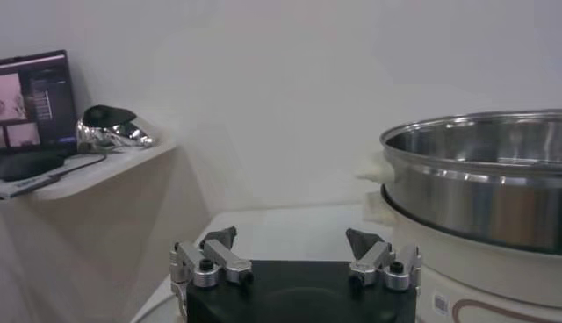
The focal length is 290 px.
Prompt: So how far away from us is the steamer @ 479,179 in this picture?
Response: Roughly 0.239 metres.

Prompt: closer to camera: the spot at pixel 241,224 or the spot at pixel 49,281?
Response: The spot at pixel 241,224.

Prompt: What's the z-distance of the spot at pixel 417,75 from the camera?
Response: Roughly 0.627 metres.

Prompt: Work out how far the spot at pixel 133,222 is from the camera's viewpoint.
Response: Roughly 0.851 metres.

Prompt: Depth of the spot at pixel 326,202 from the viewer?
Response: Roughly 0.736 metres.

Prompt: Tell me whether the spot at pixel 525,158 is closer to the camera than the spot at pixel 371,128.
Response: Yes.

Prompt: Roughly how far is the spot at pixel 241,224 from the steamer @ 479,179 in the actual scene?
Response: Roughly 0.547 metres.

